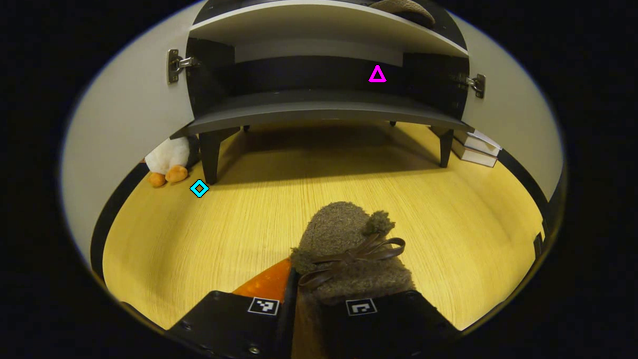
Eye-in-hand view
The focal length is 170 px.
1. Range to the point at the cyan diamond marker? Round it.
9 in.
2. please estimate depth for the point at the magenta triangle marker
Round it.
Looks like 13 in.
